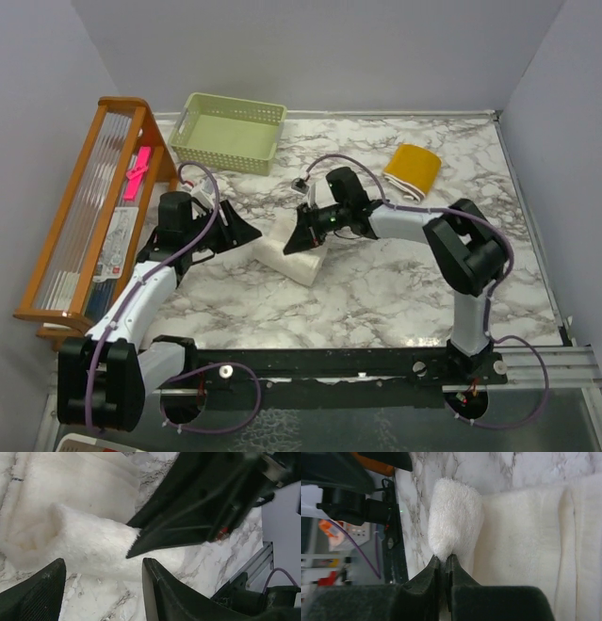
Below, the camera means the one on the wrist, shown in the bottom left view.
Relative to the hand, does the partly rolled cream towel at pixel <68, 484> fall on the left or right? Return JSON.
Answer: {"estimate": "left"}
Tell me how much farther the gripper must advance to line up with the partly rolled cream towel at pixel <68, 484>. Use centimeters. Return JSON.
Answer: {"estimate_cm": 12.4}
